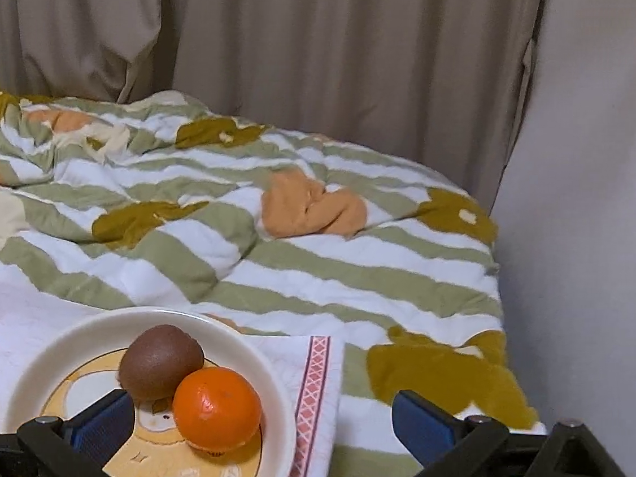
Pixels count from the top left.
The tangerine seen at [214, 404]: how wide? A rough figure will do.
6 centimeters
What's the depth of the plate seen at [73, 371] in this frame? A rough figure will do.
30 centimeters
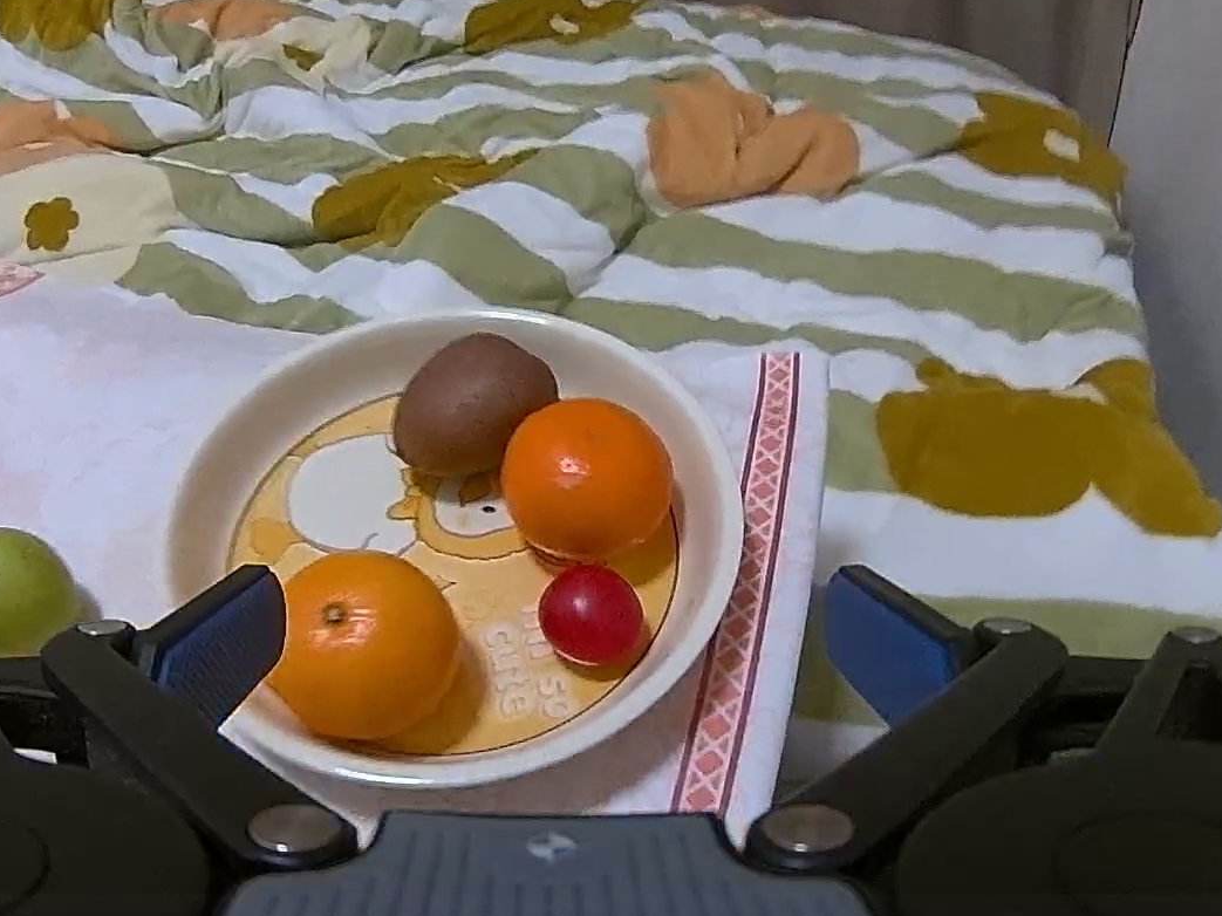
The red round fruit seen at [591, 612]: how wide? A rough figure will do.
3 centimeters
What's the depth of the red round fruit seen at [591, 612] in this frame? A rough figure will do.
26 centimeters
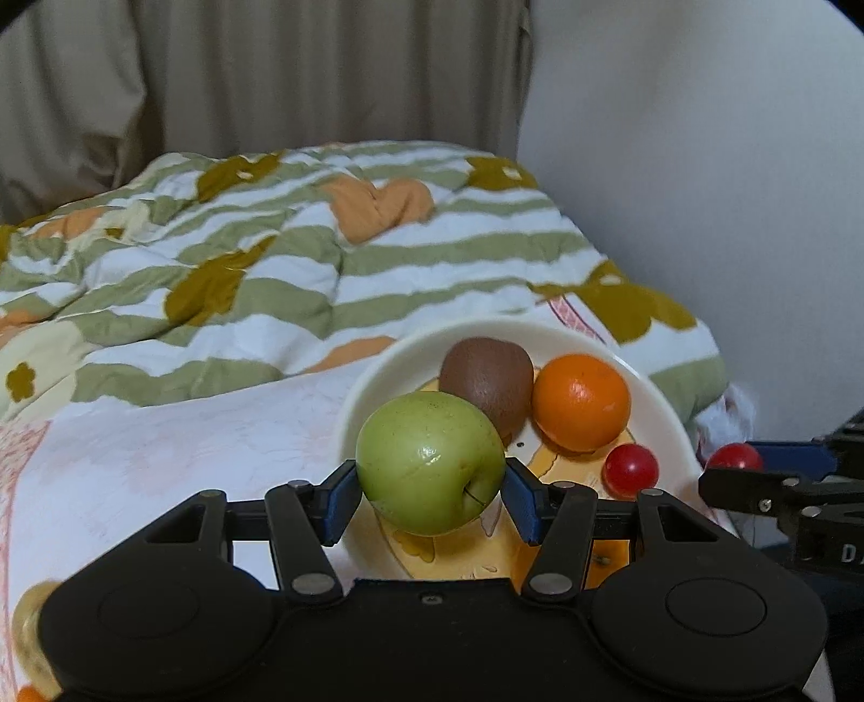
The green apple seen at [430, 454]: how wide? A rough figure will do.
5 centimeters
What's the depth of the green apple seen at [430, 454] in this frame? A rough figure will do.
13 centimeters
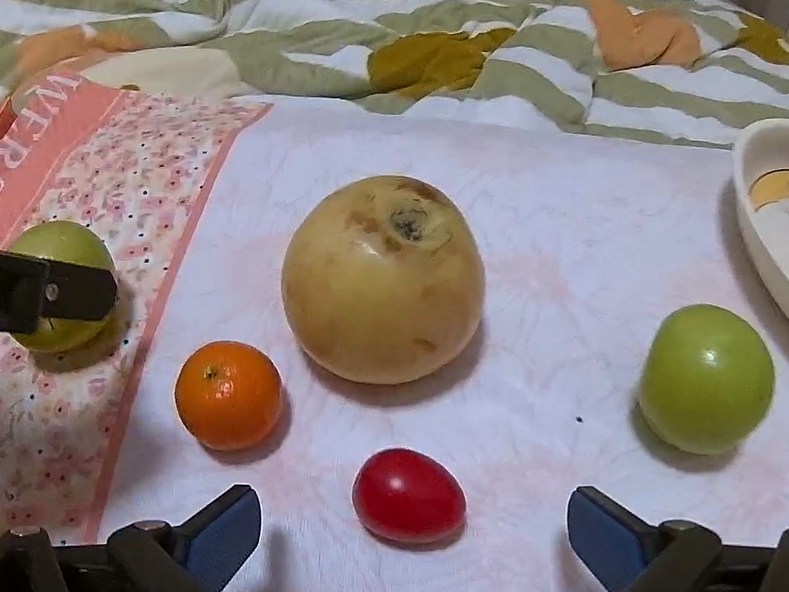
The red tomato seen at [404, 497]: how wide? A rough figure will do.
3 centimeters
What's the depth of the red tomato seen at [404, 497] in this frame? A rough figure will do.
16 centimeters
